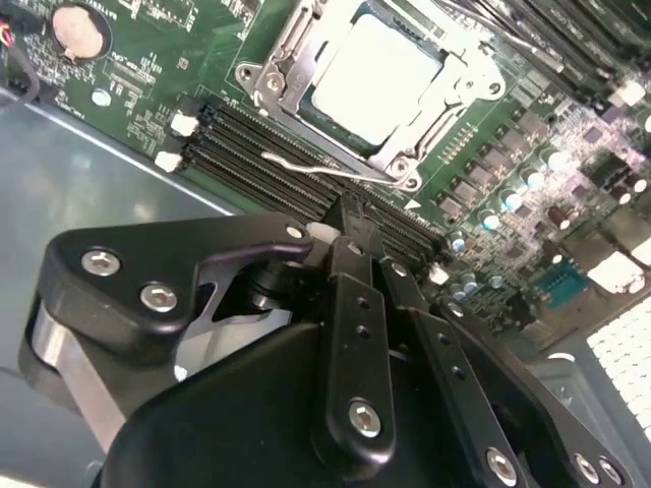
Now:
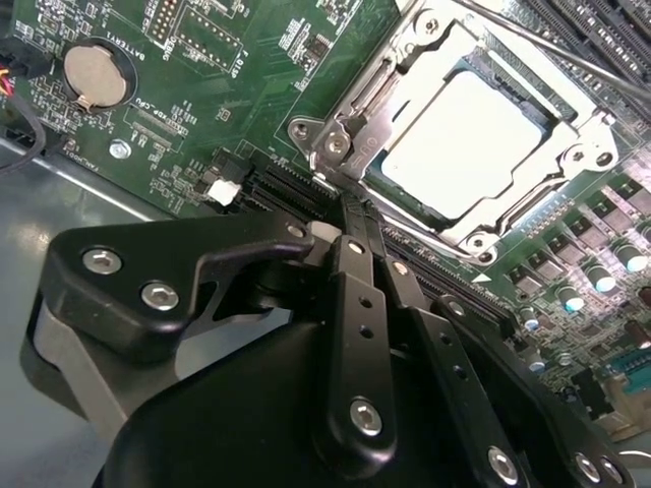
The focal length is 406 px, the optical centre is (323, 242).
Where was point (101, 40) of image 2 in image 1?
[81, 3]
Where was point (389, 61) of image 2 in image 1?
[306, 9]
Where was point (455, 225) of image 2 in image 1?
[379, 151]
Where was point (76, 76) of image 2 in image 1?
[63, 33]
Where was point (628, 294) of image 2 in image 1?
[539, 214]
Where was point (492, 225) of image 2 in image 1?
[412, 151]
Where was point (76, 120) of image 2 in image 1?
[65, 73]
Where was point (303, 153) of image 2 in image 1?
[249, 93]
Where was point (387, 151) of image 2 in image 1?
[314, 86]
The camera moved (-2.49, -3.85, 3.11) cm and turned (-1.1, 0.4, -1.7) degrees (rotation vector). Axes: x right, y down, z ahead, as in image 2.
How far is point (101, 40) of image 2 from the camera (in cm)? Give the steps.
Same point in image 1: (81, 3)
Lens distortion: small
Corrected for the turn = (81, 3) rotated by (1.1, -0.4, 1.7) degrees = (82, -16)
Disparity in y = -16 - 40 = -56 px
Pixels from centre = -16 - 242 = -258 px
Depth = (focal length * move down - pixels from centre * move ahead) / disparity = (406 * (-3.85) - (-258) * 3.11) / (-56) = (-1563.1 - (-802.38)) / (-56) = -760.72 / (-56) = 13.6 cm
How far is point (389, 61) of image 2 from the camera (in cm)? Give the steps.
Same point in image 1: (306, 9)
Lens distortion: small
Corrected for the turn = (306, 9) rotated by (1.1, -0.4, 1.7) degrees = (310, -2)
Disparity in x = 310 - 389 = -79 px
Pixels from centre = 310 - 323 = -13 px
Depth = (focal length * move right - pixels from centre * move ahead) / disparity = (406 * (-2.49) - (-13) * 3.11) / (-79) = (-1010.94 - (-40.43)) / (-79) = -970.51 / (-79) = 12.3 cm
